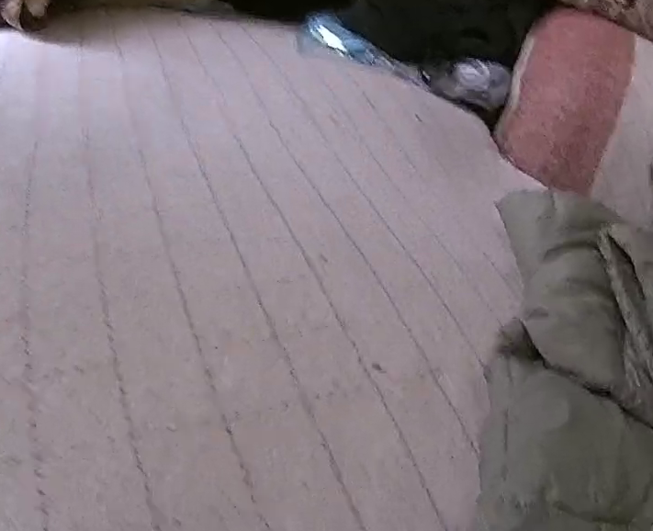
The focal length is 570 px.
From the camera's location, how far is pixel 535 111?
0.581 m

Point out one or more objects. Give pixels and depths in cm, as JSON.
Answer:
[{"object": "pink quilted bed", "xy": [86, 334], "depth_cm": 20.9}, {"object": "pink pillow", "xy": [573, 96], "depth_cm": 55.4}]

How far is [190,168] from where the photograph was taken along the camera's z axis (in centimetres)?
34.0

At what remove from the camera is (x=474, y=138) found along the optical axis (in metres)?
0.559

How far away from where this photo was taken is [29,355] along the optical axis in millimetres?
192

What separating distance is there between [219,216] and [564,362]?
19.0 centimetres

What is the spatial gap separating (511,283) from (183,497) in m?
0.254

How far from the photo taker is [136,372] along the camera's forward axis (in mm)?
201

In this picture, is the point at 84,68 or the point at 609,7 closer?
the point at 84,68

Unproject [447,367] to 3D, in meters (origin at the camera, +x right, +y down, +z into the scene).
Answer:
(0.058, 0.046, 0.260)

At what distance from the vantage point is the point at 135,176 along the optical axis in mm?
317

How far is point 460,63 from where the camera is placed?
61.8 centimetres

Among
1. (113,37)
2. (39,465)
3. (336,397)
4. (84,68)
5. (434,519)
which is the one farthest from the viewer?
(113,37)

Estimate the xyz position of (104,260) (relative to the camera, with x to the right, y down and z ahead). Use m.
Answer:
(-0.102, -0.005, 0.249)

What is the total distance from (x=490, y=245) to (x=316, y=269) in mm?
151

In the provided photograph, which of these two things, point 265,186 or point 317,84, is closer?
point 265,186

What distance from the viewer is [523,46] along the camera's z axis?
61.9 cm

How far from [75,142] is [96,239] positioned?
112 millimetres
